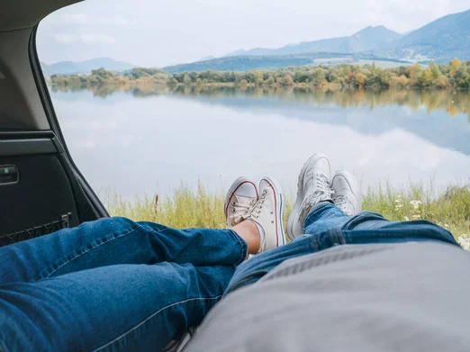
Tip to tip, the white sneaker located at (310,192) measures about 1 ft.
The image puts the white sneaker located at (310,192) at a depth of 7 ft.
